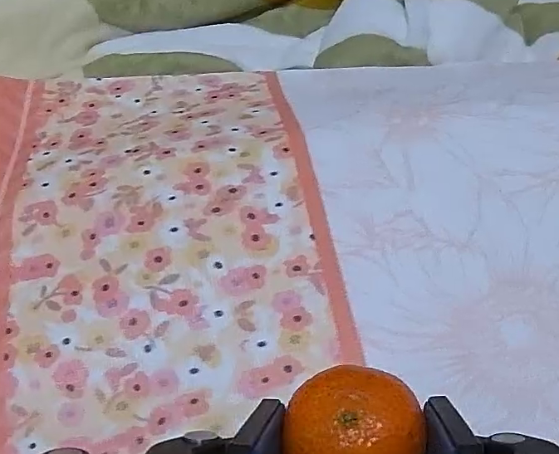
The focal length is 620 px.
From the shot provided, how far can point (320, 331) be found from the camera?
0.18m

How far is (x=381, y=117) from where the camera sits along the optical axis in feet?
0.77

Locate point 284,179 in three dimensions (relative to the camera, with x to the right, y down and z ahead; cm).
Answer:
(0.2, -1.6, 21.6)

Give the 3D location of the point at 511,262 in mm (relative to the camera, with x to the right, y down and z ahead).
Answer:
(76, 11, 194)

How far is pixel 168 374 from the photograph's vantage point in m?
0.18

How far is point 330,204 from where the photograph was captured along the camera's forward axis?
210mm

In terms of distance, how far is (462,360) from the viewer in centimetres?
17.6

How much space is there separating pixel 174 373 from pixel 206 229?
50mm

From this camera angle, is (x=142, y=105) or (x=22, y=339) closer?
(x=22, y=339)

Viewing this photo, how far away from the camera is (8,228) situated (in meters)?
0.21

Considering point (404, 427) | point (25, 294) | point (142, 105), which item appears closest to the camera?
point (404, 427)

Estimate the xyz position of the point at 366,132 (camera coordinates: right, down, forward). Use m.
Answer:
(0.032, -0.036, 0.229)

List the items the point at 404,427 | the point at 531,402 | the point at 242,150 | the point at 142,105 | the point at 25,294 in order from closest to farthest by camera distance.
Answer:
the point at 404,427
the point at 531,402
the point at 25,294
the point at 242,150
the point at 142,105

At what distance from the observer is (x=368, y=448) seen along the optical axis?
5.50 inches

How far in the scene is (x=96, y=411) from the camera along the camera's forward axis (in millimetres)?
172

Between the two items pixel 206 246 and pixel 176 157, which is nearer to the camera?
pixel 206 246

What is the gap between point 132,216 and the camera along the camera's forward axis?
0.21 metres

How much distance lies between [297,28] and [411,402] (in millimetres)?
469

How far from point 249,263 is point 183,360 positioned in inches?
1.50

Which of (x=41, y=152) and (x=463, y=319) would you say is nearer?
(x=463, y=319)

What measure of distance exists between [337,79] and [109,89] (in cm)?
10.6

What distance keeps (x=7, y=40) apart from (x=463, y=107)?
17.89 inches

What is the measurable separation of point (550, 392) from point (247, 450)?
10.2cm
